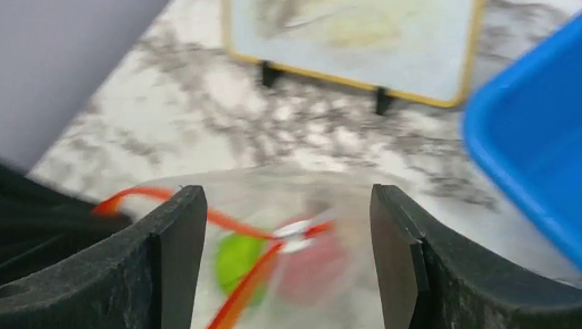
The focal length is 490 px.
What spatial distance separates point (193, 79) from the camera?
64.5cm

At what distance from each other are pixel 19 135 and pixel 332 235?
511mm

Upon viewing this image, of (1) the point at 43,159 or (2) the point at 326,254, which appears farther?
(1) the point at 43,159

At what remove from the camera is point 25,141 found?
716 millimetres

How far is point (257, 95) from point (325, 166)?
0.443 ft

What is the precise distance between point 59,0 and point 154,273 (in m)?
0.67

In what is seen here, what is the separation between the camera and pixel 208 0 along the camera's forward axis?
2.282ft

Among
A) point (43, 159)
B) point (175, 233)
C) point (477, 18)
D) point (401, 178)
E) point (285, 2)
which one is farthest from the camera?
point (43, 159)

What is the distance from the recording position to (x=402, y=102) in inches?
20.10

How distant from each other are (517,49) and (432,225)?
44.5 cm

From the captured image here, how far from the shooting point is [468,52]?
431 millimetres

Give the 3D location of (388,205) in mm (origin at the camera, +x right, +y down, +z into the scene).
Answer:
(25, 10, 124)

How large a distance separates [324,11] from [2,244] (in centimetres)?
37.5

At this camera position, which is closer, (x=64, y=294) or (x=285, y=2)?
(x=64, y=294)

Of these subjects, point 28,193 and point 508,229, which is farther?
point 508,229

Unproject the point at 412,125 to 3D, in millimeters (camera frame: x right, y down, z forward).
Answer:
(124, -40, 496)

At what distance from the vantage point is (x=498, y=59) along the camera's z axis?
486 mm

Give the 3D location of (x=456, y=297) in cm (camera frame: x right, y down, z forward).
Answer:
(2.4, 1.9, 7.2)

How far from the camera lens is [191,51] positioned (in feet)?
2.19

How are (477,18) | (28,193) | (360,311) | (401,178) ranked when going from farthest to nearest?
(401,178)
(360,311)
(477,18)
(28,193)

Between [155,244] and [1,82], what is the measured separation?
669 mm

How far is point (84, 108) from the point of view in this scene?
711 millimetres

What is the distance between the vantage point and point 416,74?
46.7 cm
